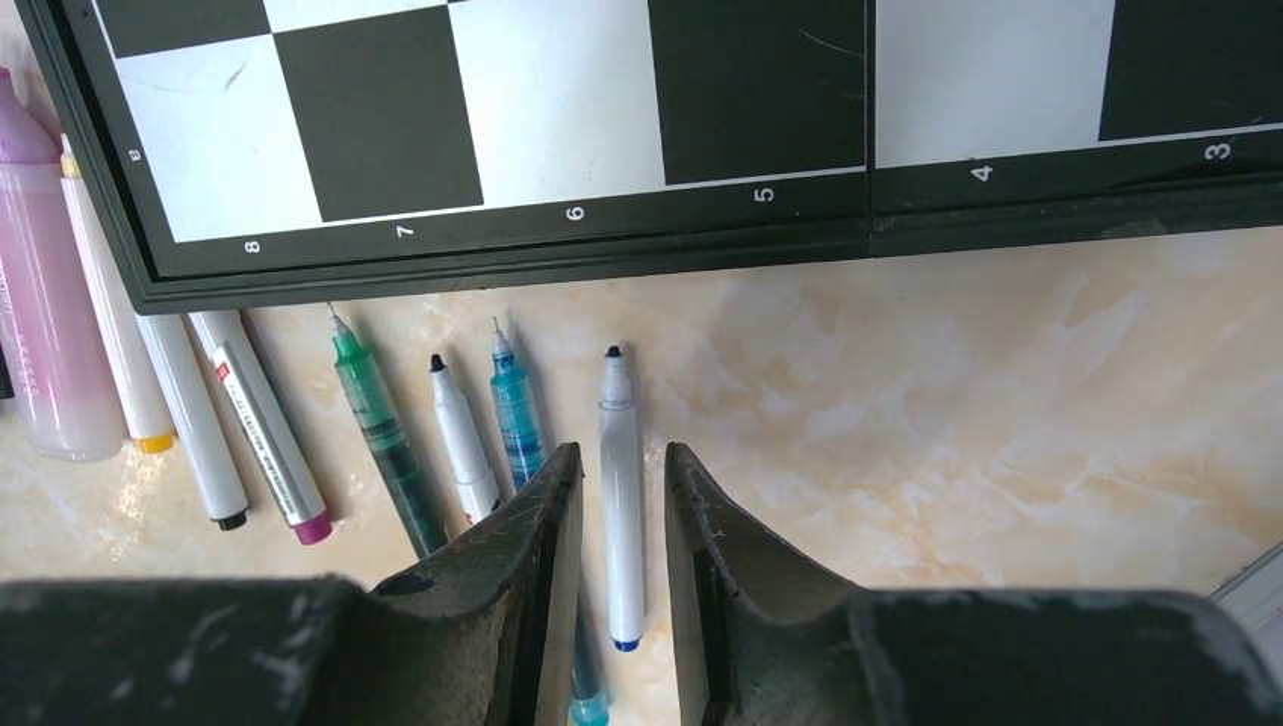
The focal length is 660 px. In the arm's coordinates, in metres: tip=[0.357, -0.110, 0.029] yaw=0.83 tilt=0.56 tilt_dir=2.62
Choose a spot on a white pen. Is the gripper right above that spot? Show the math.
White pen: pixel (618, 501)
Going straight down, the gripper lands at: (630, 441)
Offset right in the picture ≈ -0.003 m
Offset up in the picture ≈ -0.016 m
Picture right, in the arm's axes = (cos(yaw), sin(yaw)) = (cos(0.83), sin(0.83)) = (0.675, 0.738)
Picture up, in the arm's axes = (-sin(yaw), cos(yaw)) = (-0.738, 0.675)
Move = offset right * picture right + offset up * picture up = -0.003 * (0.675, 0.738) + (-0.016) * (-0.738, 0.675) = (0.010, -0.013) m
Goal = tip + move = (0.357, -0.110) + (0.010, -0.013) = (0.367, -0.123) m
Length of the move = sqrt(0.010^2 + (-0.013)^2) = 0.016 m
Lined up (within 0.02 m)? 0.016 < 0.02, so yes
